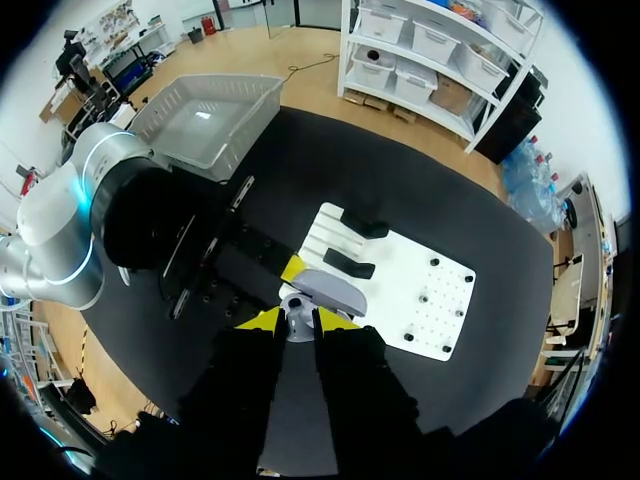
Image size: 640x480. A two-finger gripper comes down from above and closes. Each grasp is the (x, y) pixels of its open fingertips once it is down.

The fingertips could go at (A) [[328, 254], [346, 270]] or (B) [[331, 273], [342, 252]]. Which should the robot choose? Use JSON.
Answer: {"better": "B", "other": "too_narrow"}

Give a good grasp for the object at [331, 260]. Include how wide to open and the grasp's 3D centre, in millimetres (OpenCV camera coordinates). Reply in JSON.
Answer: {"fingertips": [[340, 280], [351, 252]], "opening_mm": 42, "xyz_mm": [53, 44, 282]}

